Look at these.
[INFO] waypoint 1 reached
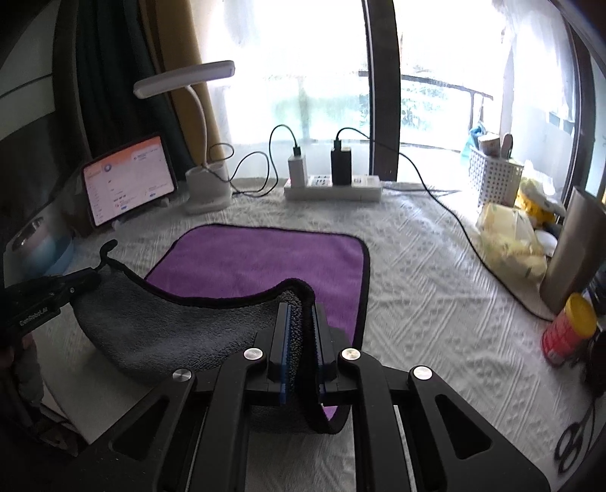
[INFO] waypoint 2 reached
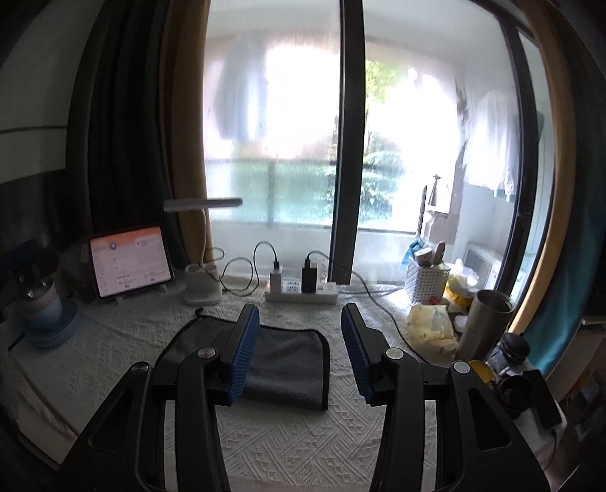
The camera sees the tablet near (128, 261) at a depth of 51.7 cm.
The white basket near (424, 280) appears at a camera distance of 52.7 cm.
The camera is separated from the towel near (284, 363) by 37.7 cm.
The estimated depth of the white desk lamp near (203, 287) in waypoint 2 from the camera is 57.1 cm.
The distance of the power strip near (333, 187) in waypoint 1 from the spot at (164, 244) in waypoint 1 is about 32.4 cm.
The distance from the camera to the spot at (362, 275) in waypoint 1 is 26.0 cm.
